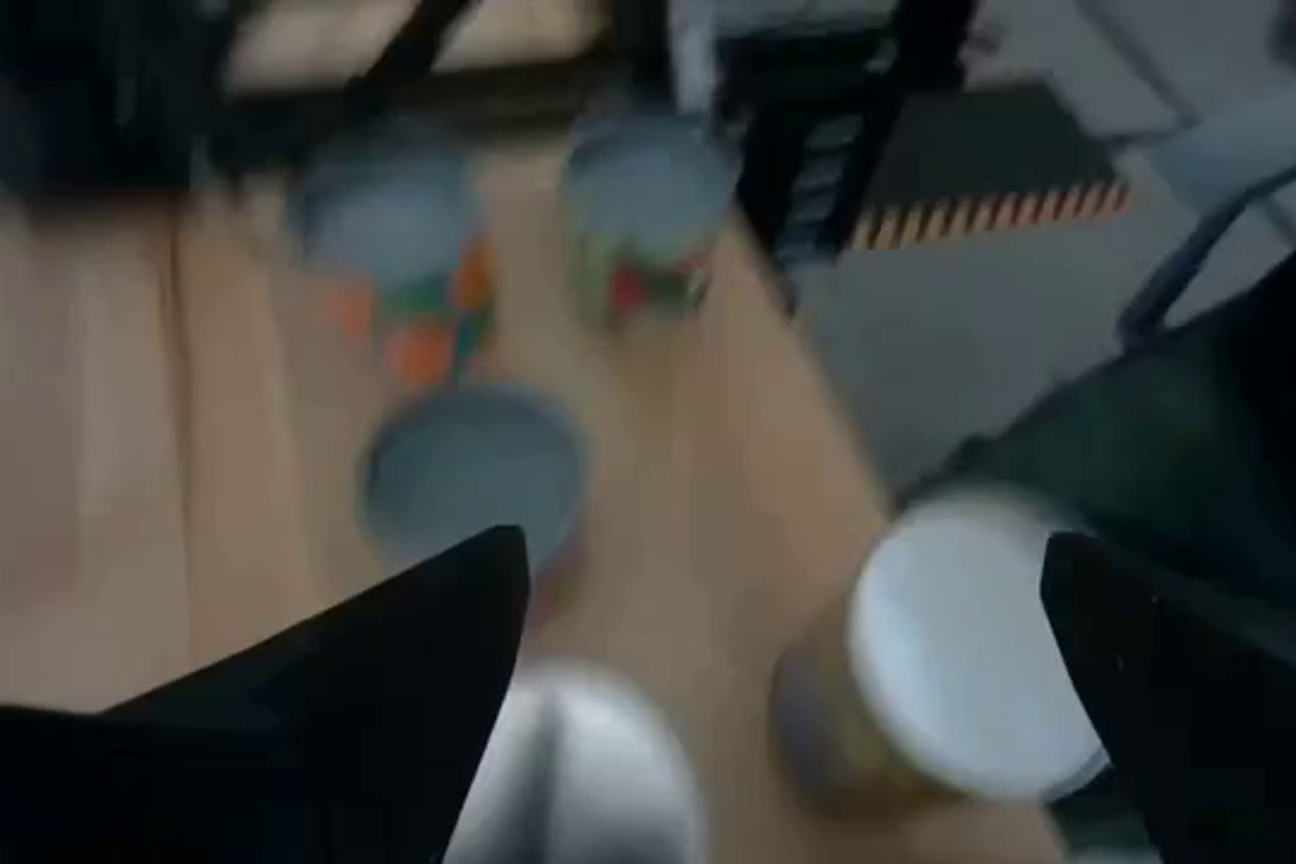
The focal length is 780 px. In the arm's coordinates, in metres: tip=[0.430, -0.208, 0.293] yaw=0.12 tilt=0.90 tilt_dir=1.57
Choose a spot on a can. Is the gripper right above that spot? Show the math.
Can: pixel (649, 178)
Spot straight below the gripper: (690, 755)
Error right in the image ≈ -0.027 m
Error up in the image ≈ 0.188 m
Image right, in the arm's axes = (cos(yaw), sin(yaw)) = (cos(0.12), sin(0.12)) = (0.993, 0.120)
Image up, in the arm's axes = (-sin(yaw), cos(yaw)) = (-0.120, 0.993)
Move = error right × image right + error up × image up = -0.027 × (0.993, 0.120) + 0.188 × (-0.120, 0.993) = (-0.049, 0.183) m
Goal = tip + move = (0.430, -0.208) + (-0.049, 0.183) = (0.381, -0.025) m
Length of the move = √((-0.049)² + 0.183²) = 0.189 m
Lined up (within 0.02 m)? 0.189 ≥ 0.02, so no
